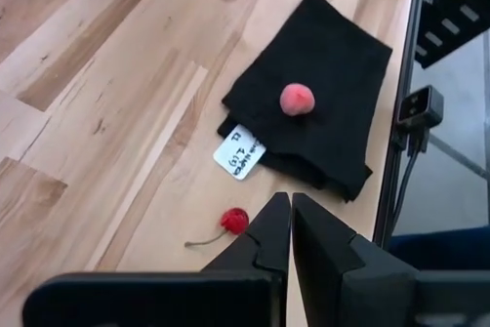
Query: Toward the cherry in the image: is the pink peach moved up or down?
Result: Down
Query: Is the width of the pink peach larger than 50 millimetres?
Result: No
